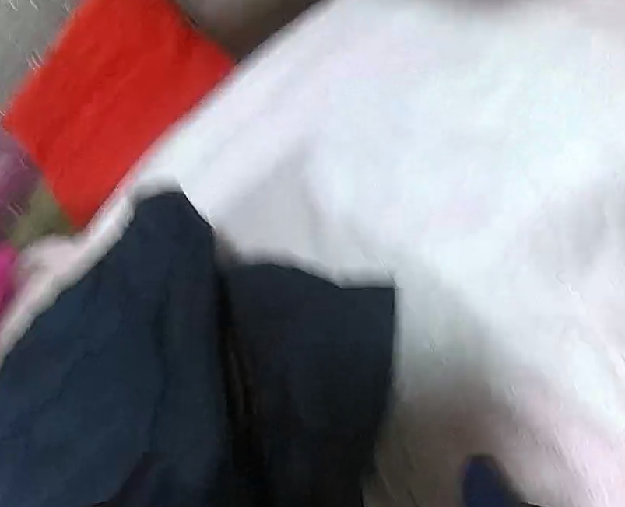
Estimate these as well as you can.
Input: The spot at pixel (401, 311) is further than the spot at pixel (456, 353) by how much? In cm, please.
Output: 3.2 centimeters
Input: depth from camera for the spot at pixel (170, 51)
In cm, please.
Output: 70.2 centimeters
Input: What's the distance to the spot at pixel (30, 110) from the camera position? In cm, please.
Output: 78.3 centimeters
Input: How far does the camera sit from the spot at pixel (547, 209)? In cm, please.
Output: 20.7 centimeters
